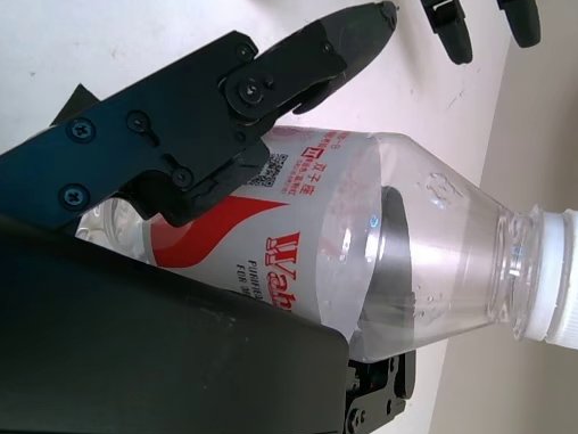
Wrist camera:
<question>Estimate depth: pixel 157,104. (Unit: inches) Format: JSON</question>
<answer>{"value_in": 3.0}</answer>
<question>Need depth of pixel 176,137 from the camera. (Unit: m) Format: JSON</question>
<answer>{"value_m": 0.079}</answer>
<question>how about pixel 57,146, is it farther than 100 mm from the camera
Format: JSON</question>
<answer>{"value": false}</answer>
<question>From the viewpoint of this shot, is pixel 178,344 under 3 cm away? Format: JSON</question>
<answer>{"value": false}</answer>
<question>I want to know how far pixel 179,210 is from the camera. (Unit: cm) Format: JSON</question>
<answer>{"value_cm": 8.4}</answer>
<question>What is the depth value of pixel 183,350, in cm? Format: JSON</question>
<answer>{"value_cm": 6.5}</answer>
